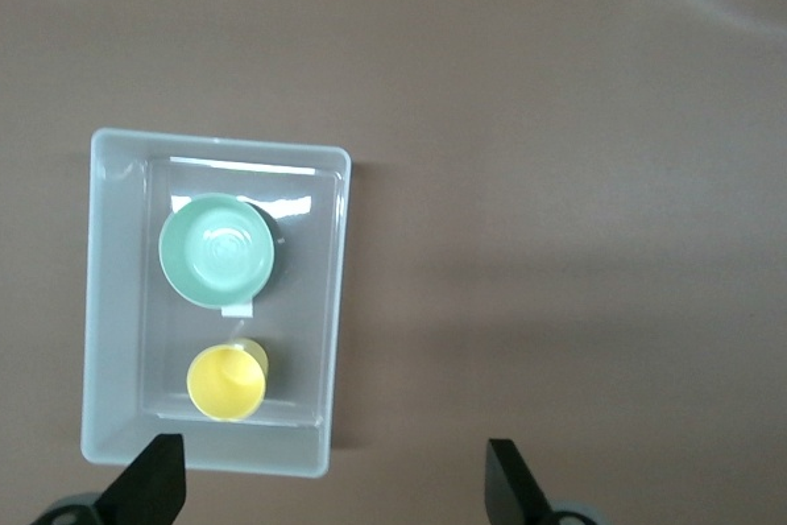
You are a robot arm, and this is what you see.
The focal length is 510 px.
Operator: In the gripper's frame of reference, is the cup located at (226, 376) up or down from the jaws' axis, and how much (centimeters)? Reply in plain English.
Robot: For the arm to point straight at the cup located at (226, 376), its up/down shift in the gripper's frame is 8.1 cm down.
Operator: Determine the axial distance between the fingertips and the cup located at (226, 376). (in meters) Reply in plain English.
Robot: The axial distance from the jaws to the cup located at (226, 376) is 0.375 m.
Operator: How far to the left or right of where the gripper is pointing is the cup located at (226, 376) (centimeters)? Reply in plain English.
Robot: To be in line with the cup located at (226, 376), the fingertips should slide 14.3 cm to the left.
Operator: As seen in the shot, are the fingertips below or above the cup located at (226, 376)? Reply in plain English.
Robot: In the shot, the fingertips are below the cup located at (226, 376).
